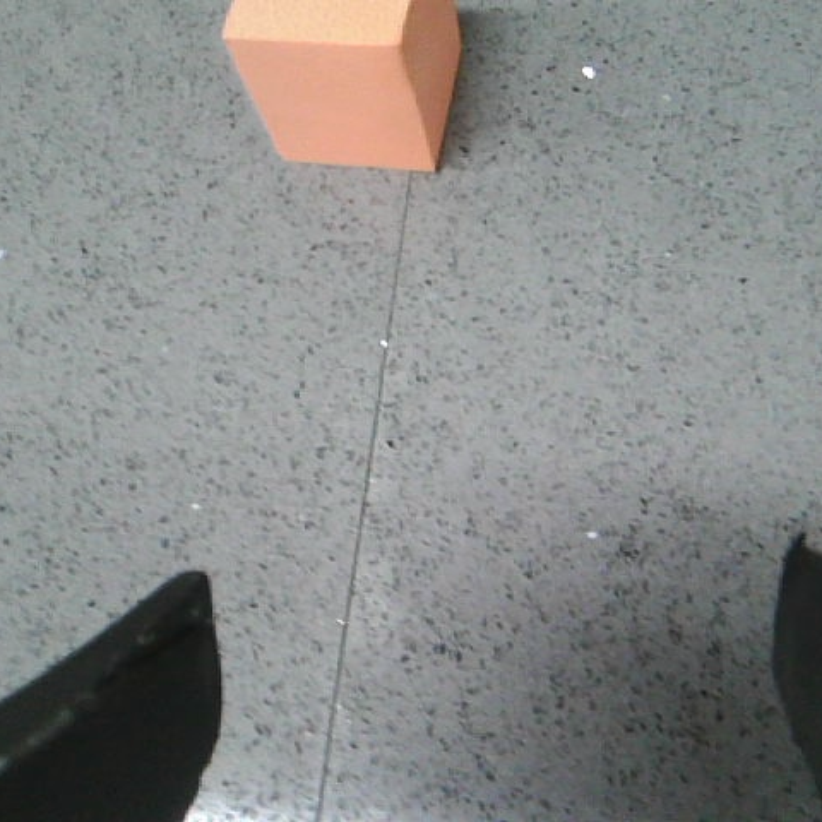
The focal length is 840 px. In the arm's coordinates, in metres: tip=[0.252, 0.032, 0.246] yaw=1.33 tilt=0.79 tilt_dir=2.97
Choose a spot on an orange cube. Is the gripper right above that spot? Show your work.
Orange cube: at (346, 77)
Going straight down, the gripper lands at: (539, 704)
Error right in the image ~ -0.052 m
Error up in the image ~ 0.190 m
Image right, in the arm's axes = (cos(yaw), sin(yaw)) = (cos(1.33), sin(1.33)) = (0.238, 0.971)
Image up, in the arm's axes = (-sin(yaw), cos(yaw)) = (-0.971, 0.238)
Move = error right * image right + error up * image up = -0.052 * (0.238, 0.971) + 0.190 * (-0.971, 0.238) = (-0.197, -0.005) m
Goal = tip + move = (0.252, 0.032) + (-0.197, -0.005) = (0.055, 0.027) m
Length of the move = sqrt((-0.197)**2 + (-0.005)**2) = 0.197 m
Lined up (within 0.02 m)? 0.197 >= 0.02, so no
